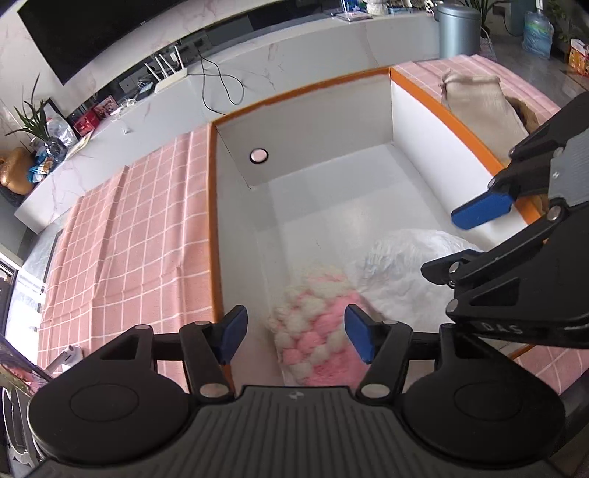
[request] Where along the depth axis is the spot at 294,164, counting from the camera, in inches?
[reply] Its depth is about 13.9 inches.
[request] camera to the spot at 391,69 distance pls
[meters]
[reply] 0.250 meters from the camera.
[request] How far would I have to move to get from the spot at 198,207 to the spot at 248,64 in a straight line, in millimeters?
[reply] I'd say 1146 millimeters.
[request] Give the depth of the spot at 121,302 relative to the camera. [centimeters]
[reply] I'd say 32.9 centimeters.
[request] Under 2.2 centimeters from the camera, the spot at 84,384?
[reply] no
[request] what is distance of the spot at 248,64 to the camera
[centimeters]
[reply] Looks like 113.9 centimeters.
